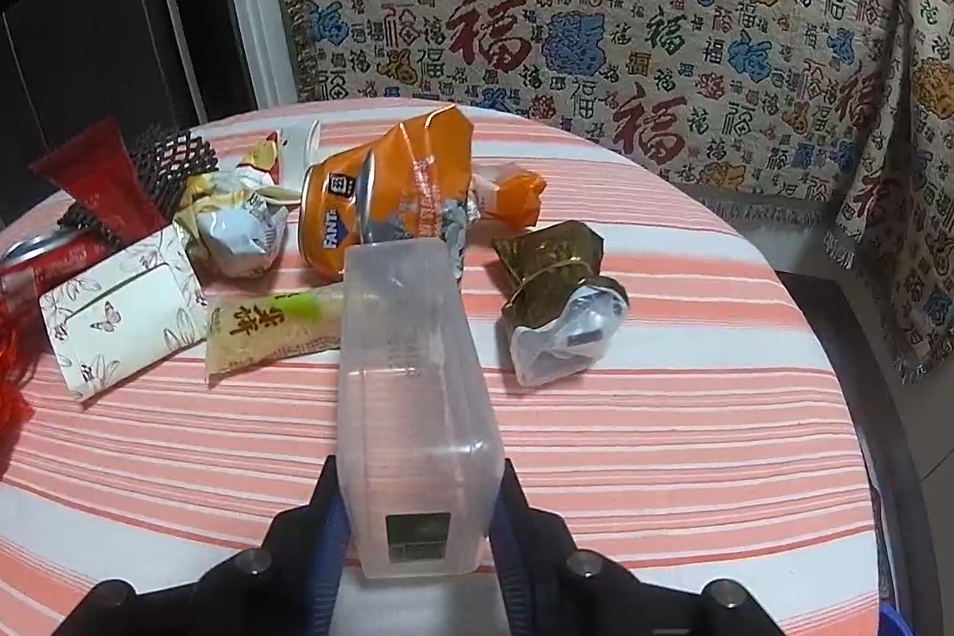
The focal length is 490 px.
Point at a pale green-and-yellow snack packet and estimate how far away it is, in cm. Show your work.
Position in the image: (275, 331)
Opposite edges: (264, 295), (282, 359)
Size in pixels = sqrt((282 - 264)**2 + (359 - 295)**2) = 66 px
True size ~ 2.8 cm
Distance from the camera = focal length * true size / size in pixels = 490 * 2.8 / 66 = 20.8 cm
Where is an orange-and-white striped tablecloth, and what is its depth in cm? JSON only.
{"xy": [624, 426], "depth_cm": 16.8}
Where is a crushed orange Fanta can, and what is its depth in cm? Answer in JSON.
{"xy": [339, 220], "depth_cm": 20.0}
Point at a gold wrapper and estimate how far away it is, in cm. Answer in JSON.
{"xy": [551, 260], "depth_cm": 19.7}
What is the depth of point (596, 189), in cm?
28.3
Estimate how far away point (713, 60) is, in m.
0.517
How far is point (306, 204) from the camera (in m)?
0.205
